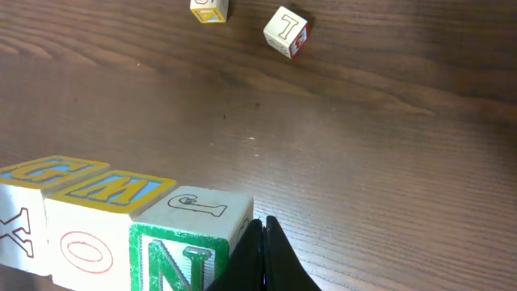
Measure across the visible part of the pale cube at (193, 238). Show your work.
Physical size ≈ 3.1 cm
Edge pixels: (130, 238), (239, 238)
Size in pixels = 239 - 130 = 109 px
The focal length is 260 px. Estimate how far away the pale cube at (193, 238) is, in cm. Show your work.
Depth = focal length · physical size / size in pixels = 260 · 3.1 / 109 = 7.4 cm
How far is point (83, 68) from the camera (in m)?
0.33
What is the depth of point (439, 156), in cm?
22.7
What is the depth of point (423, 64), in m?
0.23
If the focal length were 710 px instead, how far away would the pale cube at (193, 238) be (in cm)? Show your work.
Depth = focal length · physical size / size in pixels = 710 · 3.1 / 109 = 20.2 cm
